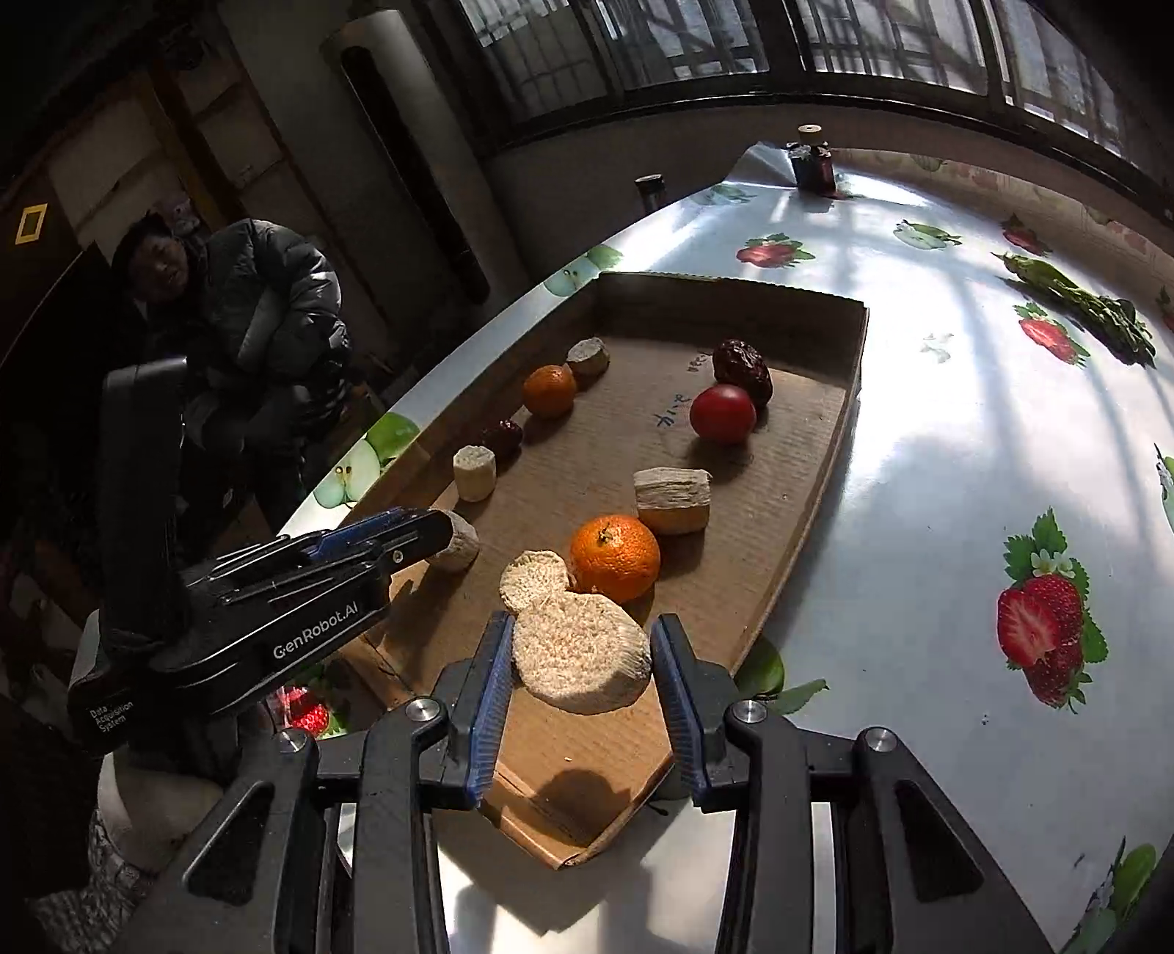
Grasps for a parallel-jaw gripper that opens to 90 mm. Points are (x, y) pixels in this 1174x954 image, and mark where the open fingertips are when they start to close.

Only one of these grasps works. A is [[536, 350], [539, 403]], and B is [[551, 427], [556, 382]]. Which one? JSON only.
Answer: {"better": "B", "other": "finger_hits_object"}

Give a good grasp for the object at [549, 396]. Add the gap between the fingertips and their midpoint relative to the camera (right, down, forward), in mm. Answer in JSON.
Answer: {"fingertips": [[506, 415], [605, 392]], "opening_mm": 66, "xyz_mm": [-16, -63, 273]}

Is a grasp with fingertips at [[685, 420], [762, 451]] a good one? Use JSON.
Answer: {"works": true}

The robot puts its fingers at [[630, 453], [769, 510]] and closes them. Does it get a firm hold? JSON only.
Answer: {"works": false, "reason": "misses"}

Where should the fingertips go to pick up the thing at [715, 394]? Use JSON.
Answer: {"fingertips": [[660, 413], [797, 454]]}

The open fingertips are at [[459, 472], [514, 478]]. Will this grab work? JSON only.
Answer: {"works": true}

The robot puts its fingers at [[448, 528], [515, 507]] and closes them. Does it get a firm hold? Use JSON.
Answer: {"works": false, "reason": "misses"}

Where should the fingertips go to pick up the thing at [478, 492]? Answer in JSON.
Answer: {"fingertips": [[452, 489], [514, 468]]}

